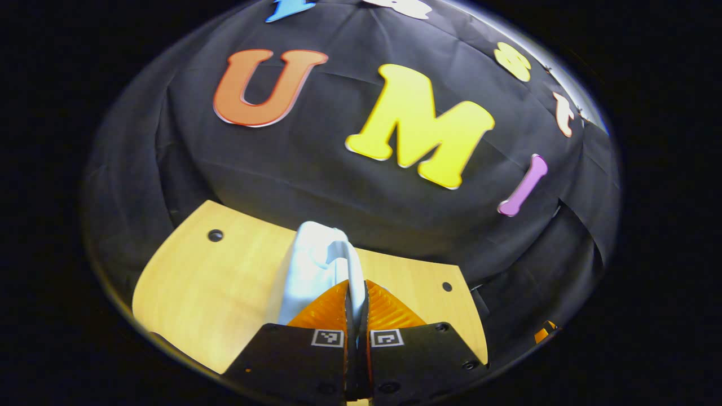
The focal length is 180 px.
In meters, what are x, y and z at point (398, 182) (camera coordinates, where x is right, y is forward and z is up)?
(0.099, 0.454, 0.066)

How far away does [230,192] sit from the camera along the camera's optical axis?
47.1 cm

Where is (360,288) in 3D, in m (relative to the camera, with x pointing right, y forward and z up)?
(0.000, 0.116, -0.069)

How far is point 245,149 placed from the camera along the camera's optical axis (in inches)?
15.45

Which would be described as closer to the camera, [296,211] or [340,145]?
[340,145]

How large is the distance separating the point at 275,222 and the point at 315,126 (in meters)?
0.37

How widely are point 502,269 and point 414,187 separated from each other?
758mm

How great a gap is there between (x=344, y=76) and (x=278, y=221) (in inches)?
20.25

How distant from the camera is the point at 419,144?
0.40 metres

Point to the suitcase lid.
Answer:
(309, 270)

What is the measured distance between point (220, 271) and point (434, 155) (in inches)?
25.85

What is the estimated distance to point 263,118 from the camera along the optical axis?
0.35m

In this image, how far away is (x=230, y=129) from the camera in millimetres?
351

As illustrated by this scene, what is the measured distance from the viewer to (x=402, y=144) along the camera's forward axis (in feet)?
1.30

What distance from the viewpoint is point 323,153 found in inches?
16.18

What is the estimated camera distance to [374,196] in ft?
1.57

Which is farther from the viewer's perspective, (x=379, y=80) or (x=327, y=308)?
(x=379, y=80)
